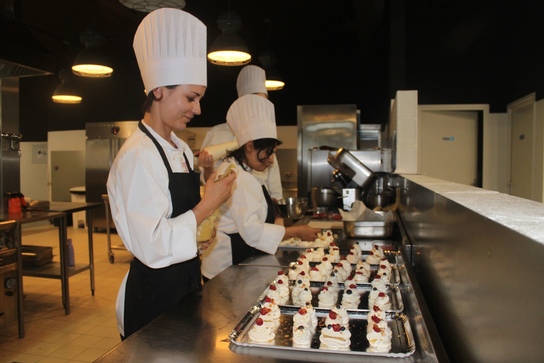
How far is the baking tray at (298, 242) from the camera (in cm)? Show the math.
Edge pixels: (279, 246), (332, 234)
Actual span ≈ 33.0 cm
Span in the image = √((332 − 279)² + (246 − 234)²) = 54 px
Focal length ≈ 380 px
Distance from the camera = focal length × actual span ÷ span in the image = 380 × 33.0 ÷ 54 = 232.2 cm
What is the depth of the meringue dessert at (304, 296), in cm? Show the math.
Edge pixels: (304, 287), (304, 305)
Actual span ≈ 6.7 cm
Span in the image = 305 − 287 = 18 px
Distance from the camera = focal length × actual span ÷ span in the image = 380 × 6.7 ÷ 18 = 141.4 cm
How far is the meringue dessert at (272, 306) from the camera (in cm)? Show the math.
Edge pixels: (264, 299), (280, 315)
Actual span ≈ 7.0 cm
Span in the image = √((280 − 264)² + (315 − 299)²) = 23 px
Distance from the camera = focal length × actual span ÷ span in the image = 380 × 7.0 ÷ 23 = 115.7 cm
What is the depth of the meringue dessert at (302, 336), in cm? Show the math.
Edge pixels: (302, 325), (302, 348)
Actual span ≈ 6.1 cm
Span in the image = 348 − 325 = 23 px
Distance from the camera = focal length × actual span ÷ span in the image = 380 × 6.1 ÷ 23 = 100.8 cm
